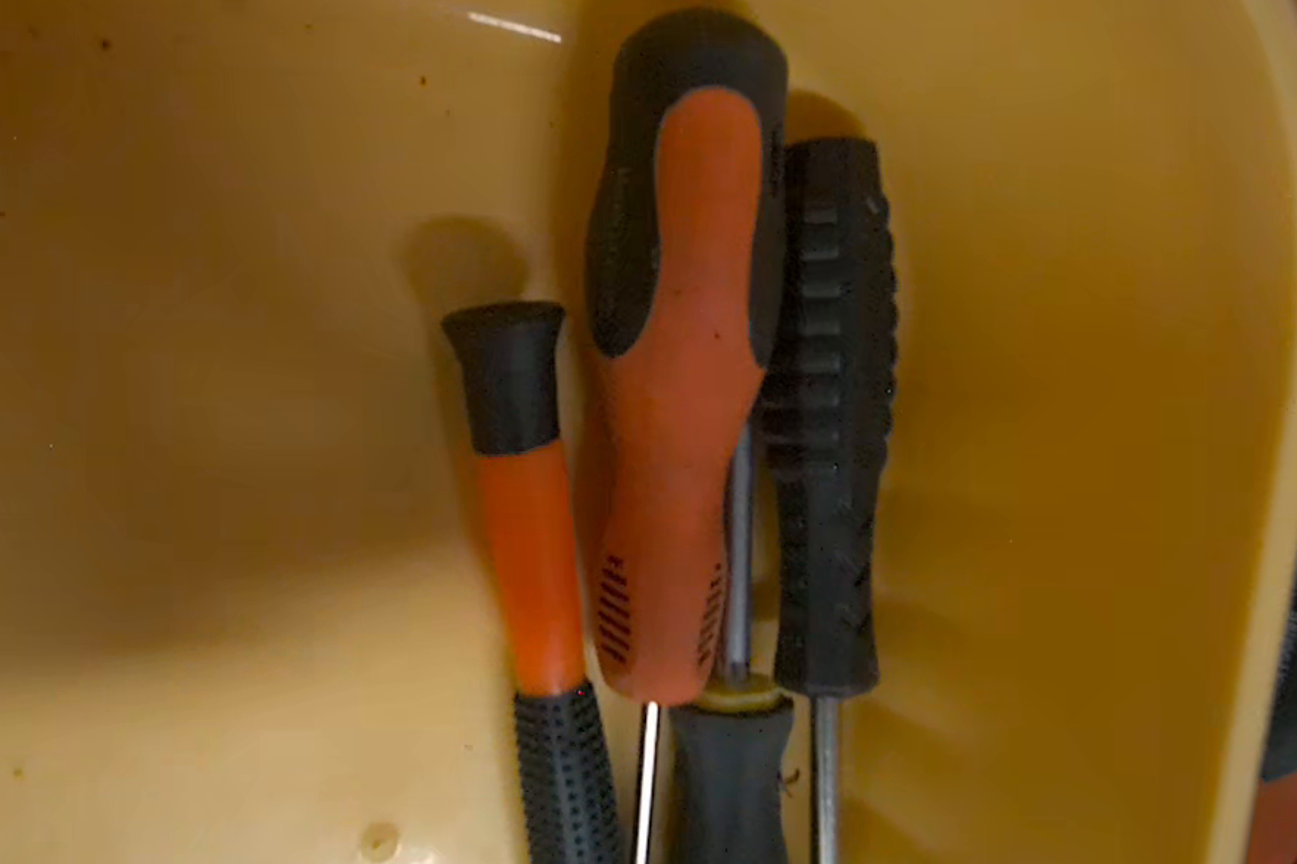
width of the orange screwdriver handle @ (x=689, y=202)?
2.1 centimetres
